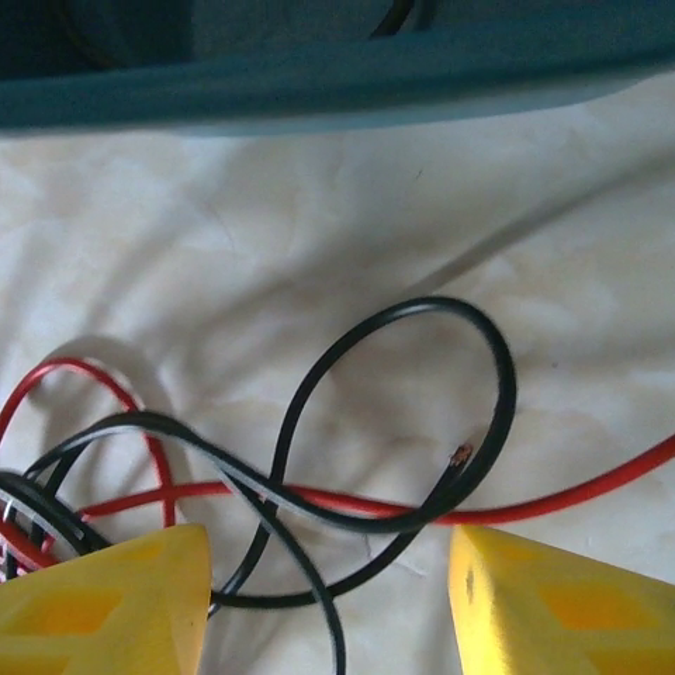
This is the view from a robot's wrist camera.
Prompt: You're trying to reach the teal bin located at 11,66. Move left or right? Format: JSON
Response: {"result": "left"}

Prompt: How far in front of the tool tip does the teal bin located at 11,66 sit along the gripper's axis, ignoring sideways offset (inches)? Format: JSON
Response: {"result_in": 1.7}

